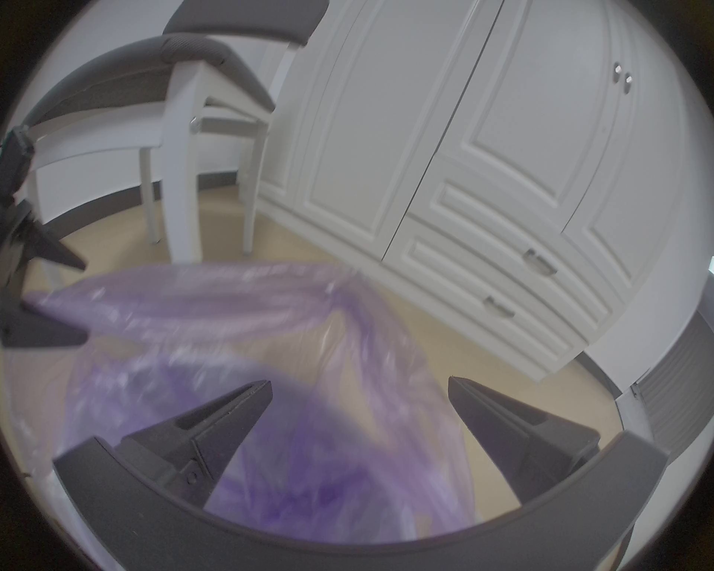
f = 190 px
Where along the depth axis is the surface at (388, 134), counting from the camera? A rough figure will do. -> 44 cm.
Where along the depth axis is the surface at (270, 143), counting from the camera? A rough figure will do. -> 60 cm.
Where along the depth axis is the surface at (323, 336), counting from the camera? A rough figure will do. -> 43 cm.
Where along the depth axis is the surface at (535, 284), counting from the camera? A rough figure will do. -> 43 cm.
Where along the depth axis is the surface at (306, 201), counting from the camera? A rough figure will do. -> 66 cm.
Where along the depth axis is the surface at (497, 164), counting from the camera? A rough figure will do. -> 36 cm.
